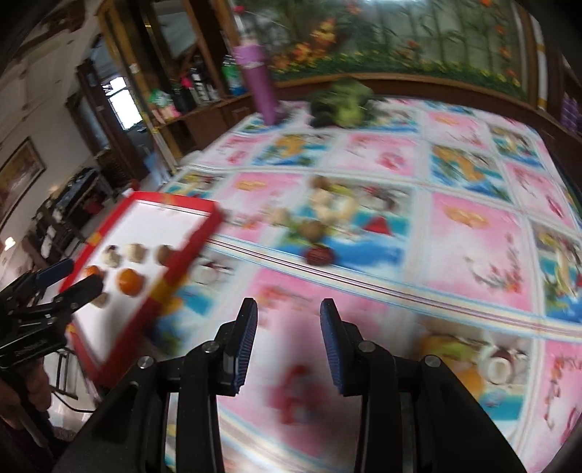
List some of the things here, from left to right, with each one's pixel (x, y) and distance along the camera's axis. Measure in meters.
- white mushroom: [111, 257]; 0.250 m
- orange fruit: [130, 282]; 0.210 m
- white mushroom: [135, 253]; 0.244 m
- brown round nut: [164, 252]; 0.233 m
- purple tumbler: [251, 58]; 0.359 m
- white mushroom: [279, 216]; 0.236 m
- brown round nut: [313, 231]; 0.203 m
- brown round nut: [317, 181]; 0.247 m
- brown round nut: [317, 255]; 0.186 m
- white mushroom: [348, 206]; 0.235 m

